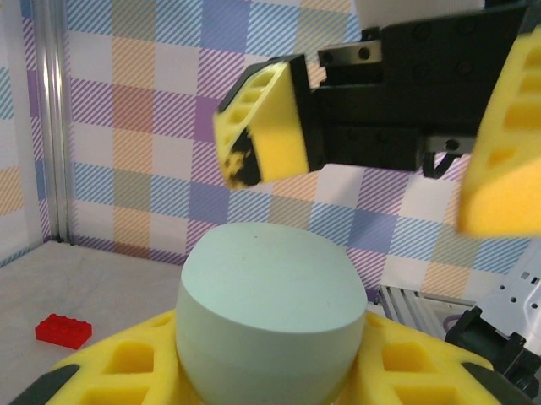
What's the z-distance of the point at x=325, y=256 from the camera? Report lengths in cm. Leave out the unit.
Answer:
8.2
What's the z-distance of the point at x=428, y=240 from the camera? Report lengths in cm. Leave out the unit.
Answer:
68.4
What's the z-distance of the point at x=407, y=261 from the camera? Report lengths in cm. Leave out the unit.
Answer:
70.3
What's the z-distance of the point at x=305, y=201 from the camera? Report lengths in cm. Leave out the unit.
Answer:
69.2
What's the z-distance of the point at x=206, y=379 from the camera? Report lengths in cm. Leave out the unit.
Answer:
6.0
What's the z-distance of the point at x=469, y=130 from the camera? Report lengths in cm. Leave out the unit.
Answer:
14.5
